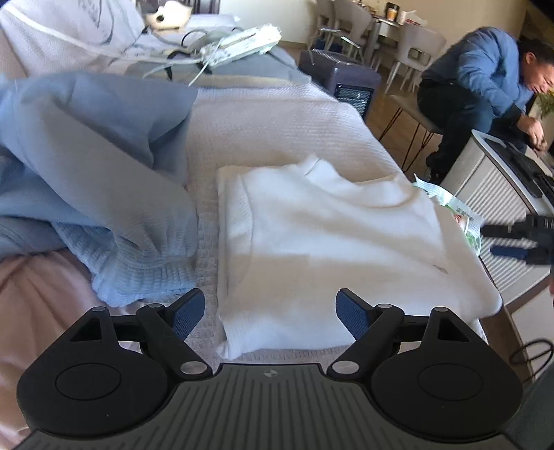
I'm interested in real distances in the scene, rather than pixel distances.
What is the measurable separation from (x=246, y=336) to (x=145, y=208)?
0.382 feet

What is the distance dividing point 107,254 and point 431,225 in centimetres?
34.1

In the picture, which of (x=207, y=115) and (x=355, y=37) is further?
(x=355, y=37)

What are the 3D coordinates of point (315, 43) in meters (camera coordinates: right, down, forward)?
(0.516, -2.254, 2.476)

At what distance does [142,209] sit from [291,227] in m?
0.128

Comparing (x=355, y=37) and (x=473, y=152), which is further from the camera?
(x=355, y=37)

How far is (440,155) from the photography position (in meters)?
0.831

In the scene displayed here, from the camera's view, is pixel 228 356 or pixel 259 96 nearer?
pixel 228 356

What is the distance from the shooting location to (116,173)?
0.155 m

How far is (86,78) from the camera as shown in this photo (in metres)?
0.150

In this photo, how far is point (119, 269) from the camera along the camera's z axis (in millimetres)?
142

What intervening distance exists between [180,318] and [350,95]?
3.154 feet

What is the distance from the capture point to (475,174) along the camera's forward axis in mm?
574

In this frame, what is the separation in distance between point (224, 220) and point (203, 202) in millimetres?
40

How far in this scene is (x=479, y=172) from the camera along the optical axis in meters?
0.557

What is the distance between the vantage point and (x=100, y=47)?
0.469 m

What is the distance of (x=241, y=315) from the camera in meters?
0.188

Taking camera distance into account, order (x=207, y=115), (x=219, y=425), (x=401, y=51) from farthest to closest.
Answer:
(x=401, y=51), (x=207, y=115), (x=219, y=425)

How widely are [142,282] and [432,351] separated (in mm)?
165

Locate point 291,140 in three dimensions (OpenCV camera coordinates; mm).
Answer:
(27, -130, 353)

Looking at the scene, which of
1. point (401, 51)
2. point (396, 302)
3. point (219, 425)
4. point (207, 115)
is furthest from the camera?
point (401, 51)

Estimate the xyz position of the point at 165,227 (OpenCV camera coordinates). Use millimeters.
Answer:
(-75, -3, 173)

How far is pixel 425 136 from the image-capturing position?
1.046m
